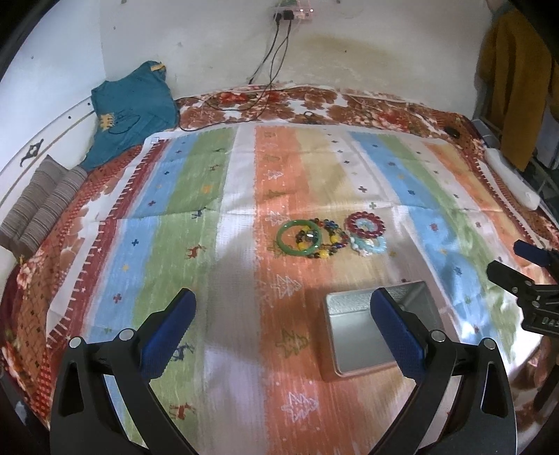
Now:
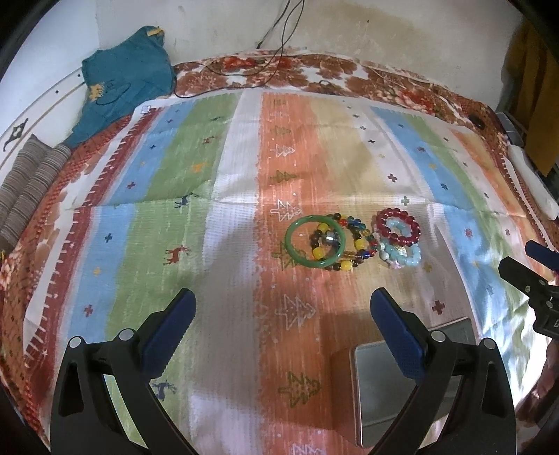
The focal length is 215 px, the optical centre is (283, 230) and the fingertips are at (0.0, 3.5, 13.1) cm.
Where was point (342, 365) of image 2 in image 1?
[325, 327]
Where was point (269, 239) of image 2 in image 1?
[265, 238]
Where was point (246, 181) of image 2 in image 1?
[246, 198]
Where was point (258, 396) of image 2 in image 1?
[259, 349]
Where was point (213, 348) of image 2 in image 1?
[224, 313]
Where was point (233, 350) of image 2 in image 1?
[239, 314]
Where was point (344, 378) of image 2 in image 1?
[326, 336]
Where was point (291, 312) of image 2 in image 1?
[283, 286]
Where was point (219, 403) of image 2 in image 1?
[228, 356]
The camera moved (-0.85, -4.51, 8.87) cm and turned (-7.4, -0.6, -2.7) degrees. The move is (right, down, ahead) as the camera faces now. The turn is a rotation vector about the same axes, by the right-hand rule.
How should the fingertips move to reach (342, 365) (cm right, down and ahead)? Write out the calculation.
In image 1: (325, 327)
Lens distortion: too large to triangulate
Estimated depth ≈ 15.0 cm
Right of the camera ≈ 5.0 cm
Down from the camera ≈ 11.3 cm
Offset = (right, down, depth) - fingertips = (5.0, 11.3, 15.0) - (0.0, 3.5, 13.1) = (5.0, 7.8, 1.9) cm
If I closed now, would that point be between the fingertips? no
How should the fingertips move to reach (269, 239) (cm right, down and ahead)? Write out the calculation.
In image 1: (265, 238)
Lens distortion: small
With the camera's turn undone = (265, 238) rotated by (7.4, 0.6, 2.7) degrees = (268, 209)
Disparity in y = 209 - 239 = -30 px
Pixels from centre = 209 - 230 = -21 px
Depth = (focal length * move down - pixels from centre * move ahead) / disparity = (215 * (-4.51) - (-21) * 8.87) / (-30) = (-969.65 - (-186.27)) / (-30) = -783.38 / (-30) = 26.1 cm
Right of the camera = (x - centre x) * depth / focal length = (269 - 283) * 26.1 / 215 = -1.7 cm
Down from the camera = (y - centre y) * depth / focal length = (239 - 230) * 26.1 / 215 = 1.1 cm
Offset = (right, down, depth) - fingertips = (-1.7, 1.1, 26.1) - (0.0, 3.5, 13.1) = (-1.7, -2.4, 13.0) cm
If I closed now, would that point be between the fingertips? no
